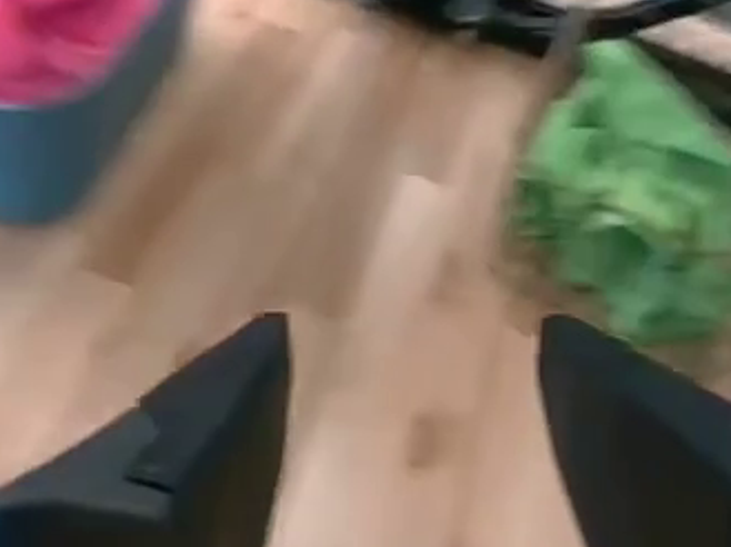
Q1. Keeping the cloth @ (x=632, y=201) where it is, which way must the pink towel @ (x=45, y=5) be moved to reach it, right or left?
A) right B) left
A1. A

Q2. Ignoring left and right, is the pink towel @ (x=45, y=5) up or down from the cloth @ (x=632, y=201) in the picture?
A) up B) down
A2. A

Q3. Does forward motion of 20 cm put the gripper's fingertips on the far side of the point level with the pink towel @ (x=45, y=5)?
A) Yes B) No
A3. B

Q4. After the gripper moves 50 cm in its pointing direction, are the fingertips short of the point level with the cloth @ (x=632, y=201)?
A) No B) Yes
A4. A

